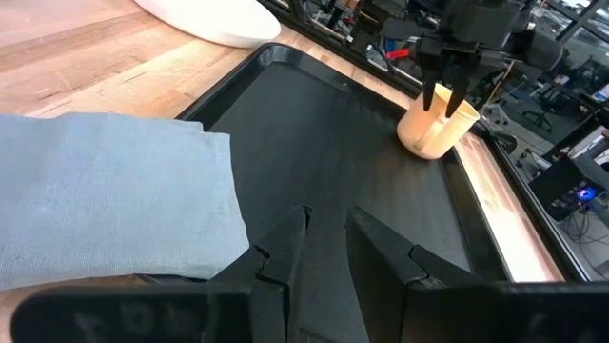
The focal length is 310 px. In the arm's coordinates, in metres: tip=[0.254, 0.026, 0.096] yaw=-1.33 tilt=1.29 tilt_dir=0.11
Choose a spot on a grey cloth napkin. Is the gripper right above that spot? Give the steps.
Grey cloth napkin: pixel (119, 206)
Where the gripper would land: (251, 337)
Offset right in the picture ≈ -0.091 m
Offset up in the picture ≈ 0.057 m
Picture right, in the arm's axes = (cos(yaw), sin(yaw)) = (cos(-1.33), sin(-1.33)) = (0.238, -0.971)
Picture up, in the arm's axes = (-sin(yaw), cos(yaw)) = (0.971, 0.238)
Move = offset right × picture right + offset up × picture up = -0.091 × (0.238, -0.971) + 0.057 × (0.971, 0.238) = (0.034, 0.102) m
New position = tip + move = (0.254, 0.026) + (0.034, 0.102) = (0.288, 0.128) m
Length of the move = √(0.034² + 0.102²) = 0.108 m
Lined up (within 0.02 m)? 0.108 ≥ 0.02, so no
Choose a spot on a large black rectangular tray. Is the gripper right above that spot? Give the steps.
Large black rectangular tray: pixel (322, 157)
Where the gripper would land: (251, 337)
Offset right in the picture ≈ 0.057 m
Offset up in the picture ≈ 0.207 m
Picture right, in the arm's axes = (cos(yaw), sin(yaw)) = (cos(-1.33), sin(-1.33)) = (0.238, -0.971)
Picture up, in the arm's axes = (-sin(yaw), cos(yaw)) = (0.971, 0.238)
Move = offset right × picture right + offset up × picture up = 0.057 × (0.238, -0.971) + 0.207 × (0.971, 0.238) = (0.215, -0.006) m
New position = tip + move = (0.254, 0.026) + (0.215, -0.006) = (0.469, 0.020) m
Length of the move = √(0.215² + (-0.006)²) = 0.215 m
Lined up (within 0.02 m)? 0.215 ≥ 0.02, so no
